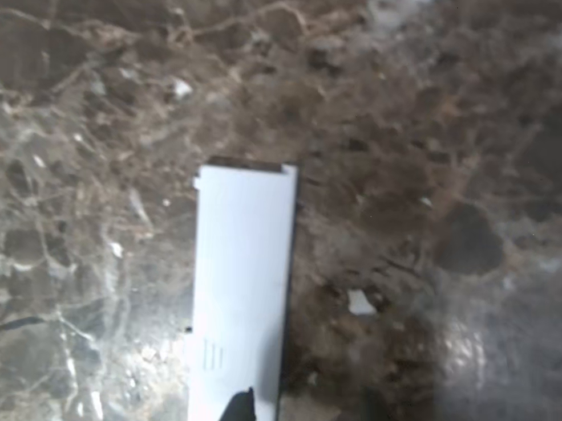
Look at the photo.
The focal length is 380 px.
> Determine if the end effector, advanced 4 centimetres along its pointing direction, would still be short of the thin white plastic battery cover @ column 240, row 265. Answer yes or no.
no
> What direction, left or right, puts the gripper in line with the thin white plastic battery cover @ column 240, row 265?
I'm going with left.
